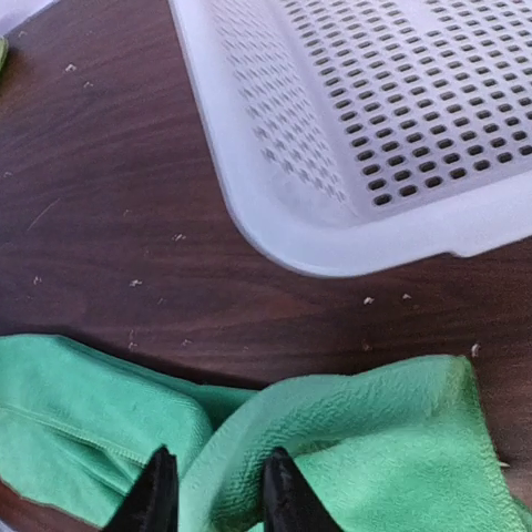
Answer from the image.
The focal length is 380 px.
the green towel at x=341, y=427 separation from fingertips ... 3.5 cm
